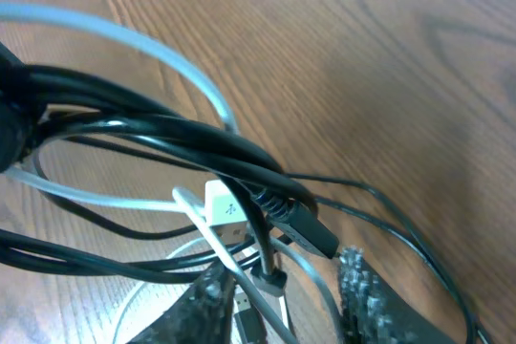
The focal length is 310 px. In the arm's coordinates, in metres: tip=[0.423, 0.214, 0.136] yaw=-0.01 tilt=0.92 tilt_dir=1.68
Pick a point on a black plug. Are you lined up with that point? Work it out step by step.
Black plug: pixel (304, 229)
Spot straight below the gripper: (286, 291)
Error right in the picture ≈ 0.010 m
Error up in the picture ≈ 0.014 m
Picture right, in the arm's axes = (cos(yaw), sin(yaw)) = (cos(-0.01), sin(-0.01)) = (1.000, -0.010)
Picture up, in the arm's axes = (-sin(yaw), cos(yaw)) = (0.010, 1.000)
Move = error right * picture right + error up * picture up = 0.010 * (1.000, -0.010) + 0.014 * (0.010, 1.000) = (0.010, 0.014) m
Goal = tip + move = (0.423, 0.214) + (0.010, 0.014) = (0.433, 0.228) m
Length of the move = sqrt(0.010^2 + 0.014^2) = 0.017 m
Lined up (within 0.02 m)? 0.017 < 0.02, so yes
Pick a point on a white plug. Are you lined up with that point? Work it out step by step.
White plug: pixel (225, 206)
Spot straight below the gripper: (286, 291)
Error right in the picture ≈ -0.013 m
Error up in the picture ≈ 0.021 m
Picture right, in the arm's axes = (cos(yaw), sin(yaw)) = (cos(-0.01), sin(-0.01)) = (1.000, -0.010)
Picture up, in the arm's axes = (-sin(yaw), cos(yaw)) = (0.010, 1.000)
Move = error right * picture right + error up * picture up = -0.013 * (1.000, -0.010) + 0.021 * (0.010, 1.000) = (-0.013, 0.021) m
Goal = tip + move = (0.423, 0.214) + (-0.013, 0.021) = (0.410, 0.235) m
Length of the move = sqrt((-0.013)^2 + 0.021^2) = 0.025 m
Lined up (within 0.02 m)? 0.025 >= 0.02, so no
